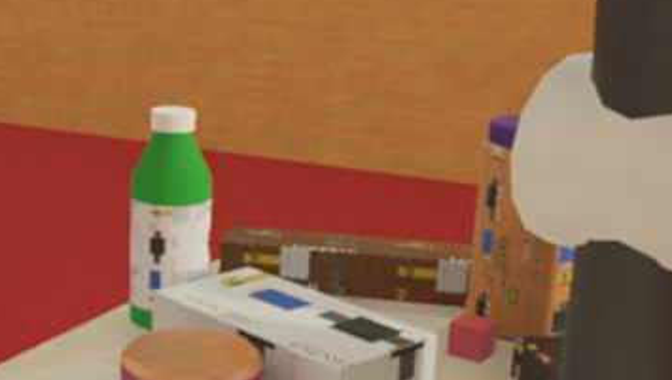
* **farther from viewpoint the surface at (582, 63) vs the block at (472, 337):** the block at (472, 337)
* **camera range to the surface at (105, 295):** 264.4 cm
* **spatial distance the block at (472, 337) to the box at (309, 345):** 14.2 cm
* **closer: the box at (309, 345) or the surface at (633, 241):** the surface at (633, 241)
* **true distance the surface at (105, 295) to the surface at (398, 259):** 191.8 cm
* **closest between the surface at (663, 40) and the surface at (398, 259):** the surface at (663, 40)
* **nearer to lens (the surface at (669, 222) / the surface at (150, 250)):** the surface at (669, 222)
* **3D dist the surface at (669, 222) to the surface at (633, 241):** 2.4 cm
